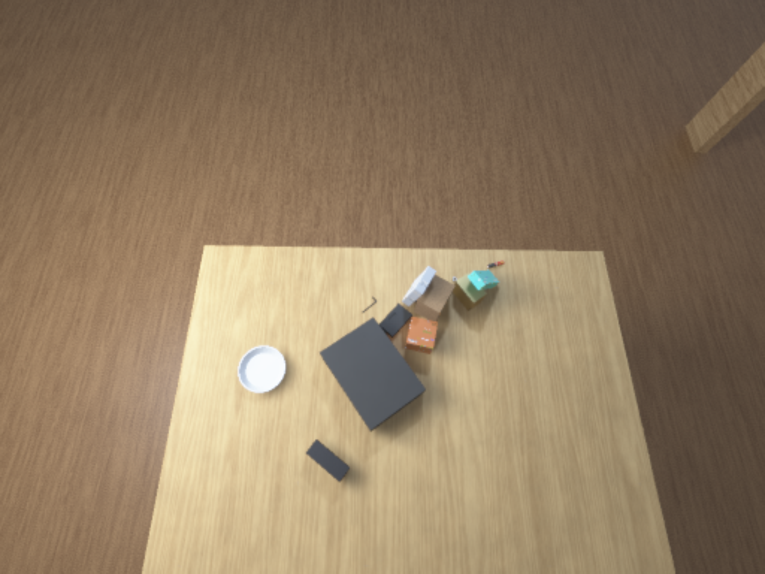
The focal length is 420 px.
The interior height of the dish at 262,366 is 13 millimeters.
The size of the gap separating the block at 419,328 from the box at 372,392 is 27 millimeters.
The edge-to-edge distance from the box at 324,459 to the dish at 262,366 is 148 millimeters.
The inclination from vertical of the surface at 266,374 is 89 degrees.
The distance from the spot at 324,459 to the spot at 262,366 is 253 millimeters.
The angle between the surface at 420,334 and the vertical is 90 degrees.
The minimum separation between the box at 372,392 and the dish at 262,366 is 82 millimeters.
